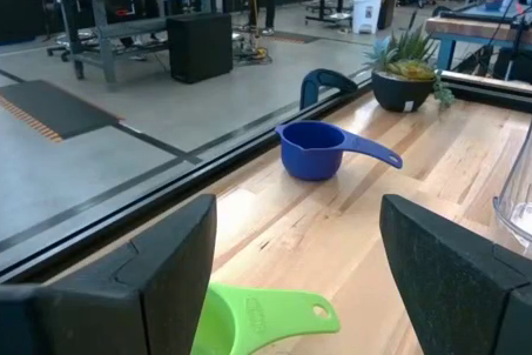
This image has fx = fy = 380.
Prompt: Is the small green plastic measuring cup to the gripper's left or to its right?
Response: Left.

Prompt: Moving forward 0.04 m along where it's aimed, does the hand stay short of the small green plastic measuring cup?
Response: Yes.

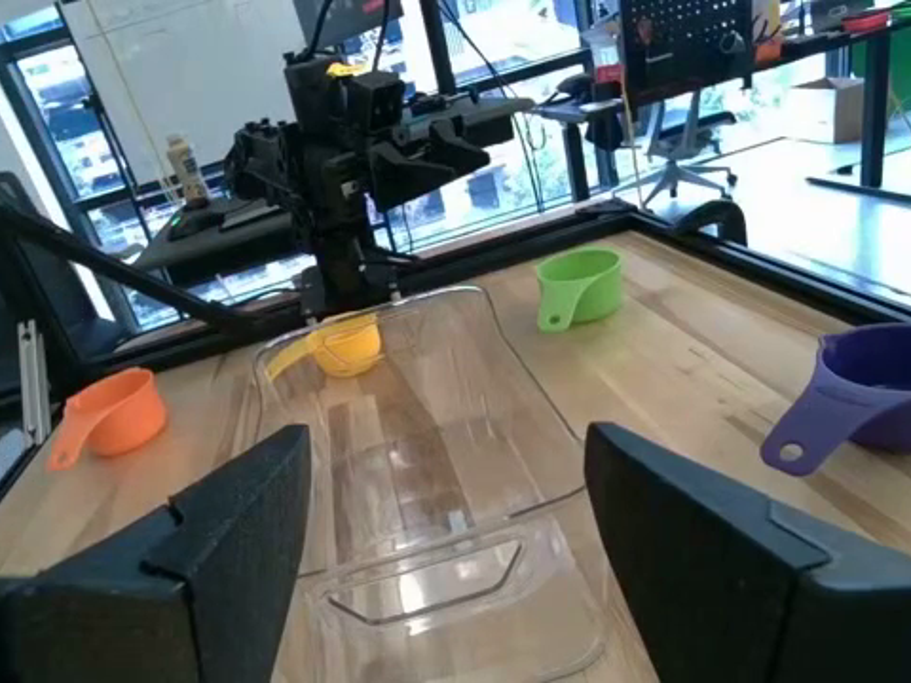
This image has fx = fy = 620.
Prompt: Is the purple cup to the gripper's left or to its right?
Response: Right.

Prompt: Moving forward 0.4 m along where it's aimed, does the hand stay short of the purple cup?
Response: No.

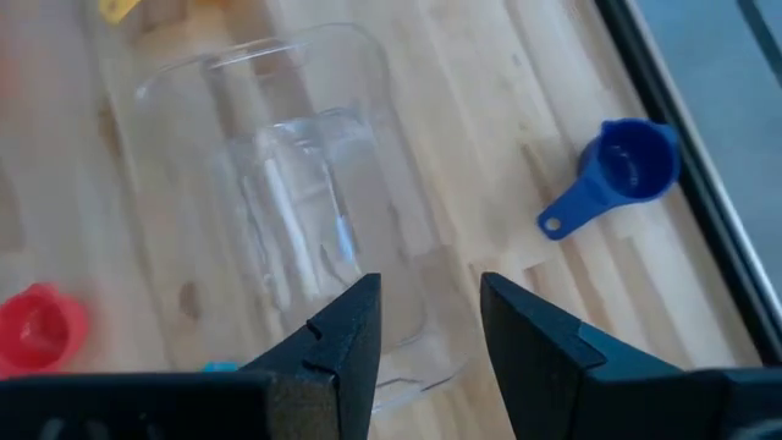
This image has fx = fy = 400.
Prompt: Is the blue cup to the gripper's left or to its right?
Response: Right.

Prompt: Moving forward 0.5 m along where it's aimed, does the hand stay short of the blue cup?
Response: No.

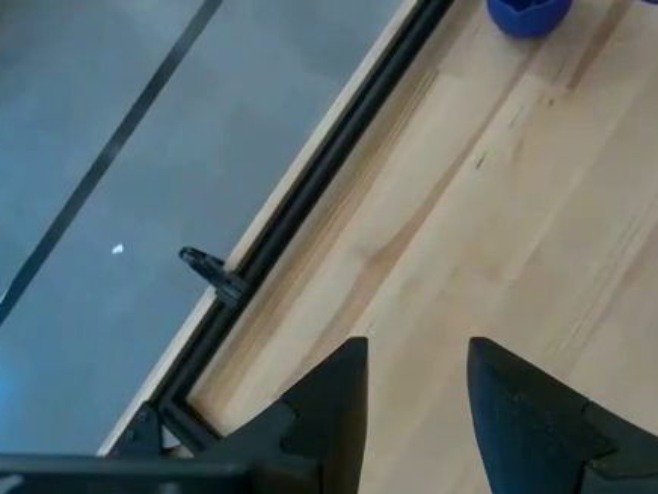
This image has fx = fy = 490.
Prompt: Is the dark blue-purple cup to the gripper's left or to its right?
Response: Right.

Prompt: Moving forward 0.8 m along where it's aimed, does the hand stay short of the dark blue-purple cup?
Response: No.

